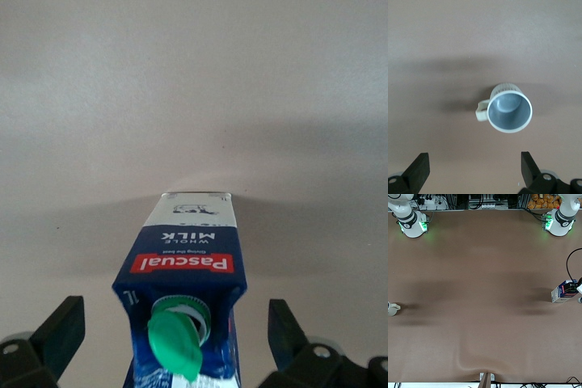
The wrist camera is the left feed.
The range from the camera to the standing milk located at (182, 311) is 15.2 cm.
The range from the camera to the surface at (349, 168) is 33.2 cm.
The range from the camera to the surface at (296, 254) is 36.0 cm.
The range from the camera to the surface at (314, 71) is 30.7 cm.
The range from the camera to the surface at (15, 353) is 10.2 cm.
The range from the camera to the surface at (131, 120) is 32.5 cm.
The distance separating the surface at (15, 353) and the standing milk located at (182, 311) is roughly 7.3 cm.
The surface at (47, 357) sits 11.5 cm from the camera.
